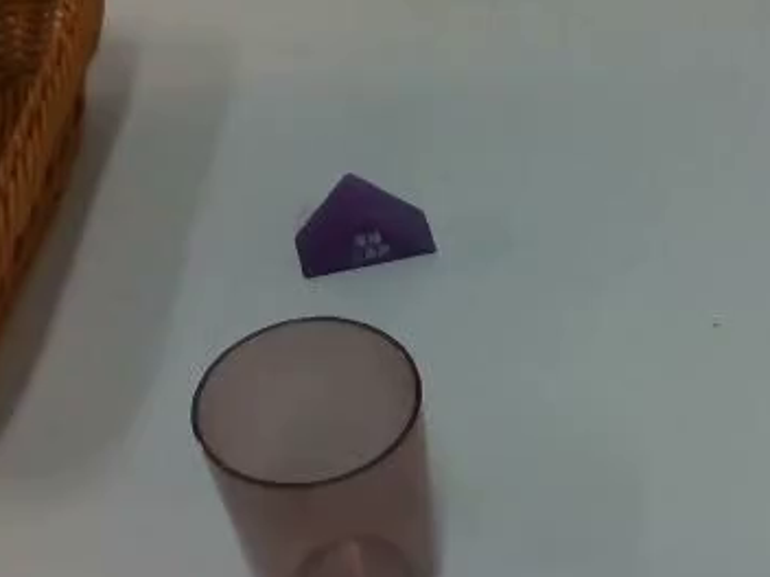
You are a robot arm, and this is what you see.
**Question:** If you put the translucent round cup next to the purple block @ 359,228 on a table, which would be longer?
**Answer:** The translucent round cup.

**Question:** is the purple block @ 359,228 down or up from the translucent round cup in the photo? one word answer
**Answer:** Up.

